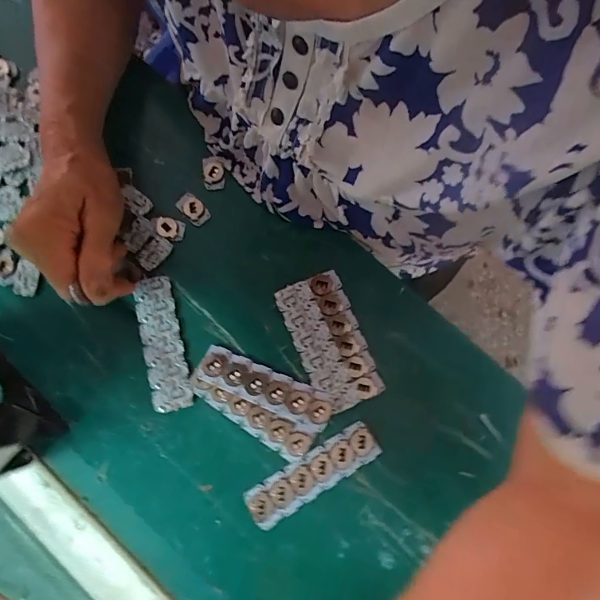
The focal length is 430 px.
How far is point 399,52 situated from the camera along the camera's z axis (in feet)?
0.720

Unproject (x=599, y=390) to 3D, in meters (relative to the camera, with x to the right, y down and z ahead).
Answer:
(0.130, 0.039, 0.186)

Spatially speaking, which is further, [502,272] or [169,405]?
[502,272]

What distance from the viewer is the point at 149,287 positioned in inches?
13.98

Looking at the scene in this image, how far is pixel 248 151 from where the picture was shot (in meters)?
0.351

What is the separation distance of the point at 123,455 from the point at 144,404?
4.1 centimetres

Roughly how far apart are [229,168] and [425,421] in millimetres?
273

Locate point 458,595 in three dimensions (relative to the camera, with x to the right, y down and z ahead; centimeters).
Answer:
(8.8, 16.5, 23.8)

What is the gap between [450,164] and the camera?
0.806ft

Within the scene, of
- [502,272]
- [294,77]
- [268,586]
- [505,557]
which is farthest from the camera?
[502,272]

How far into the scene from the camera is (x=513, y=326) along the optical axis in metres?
1.129

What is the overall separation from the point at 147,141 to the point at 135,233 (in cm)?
12.5

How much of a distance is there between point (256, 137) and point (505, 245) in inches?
7.70

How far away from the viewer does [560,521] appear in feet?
0.773

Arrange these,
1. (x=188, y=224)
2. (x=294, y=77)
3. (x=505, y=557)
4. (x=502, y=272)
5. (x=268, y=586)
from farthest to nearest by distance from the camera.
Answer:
(x=502, y=272) → (x=188, y=224) → (x=268, y=586) → (x=294, y=77) → (x=505, y=557)

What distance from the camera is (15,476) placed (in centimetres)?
32.3

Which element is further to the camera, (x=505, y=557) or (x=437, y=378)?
(x=437, y=378)

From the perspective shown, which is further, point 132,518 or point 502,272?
point 502,272

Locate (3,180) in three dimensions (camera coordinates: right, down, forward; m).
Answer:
(-0.259, -0.105, 0.373)

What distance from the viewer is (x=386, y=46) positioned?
8.74 inches

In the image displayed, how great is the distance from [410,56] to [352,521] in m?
0.314

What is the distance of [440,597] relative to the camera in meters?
0.244

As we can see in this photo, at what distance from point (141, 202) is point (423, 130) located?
0.793 ft
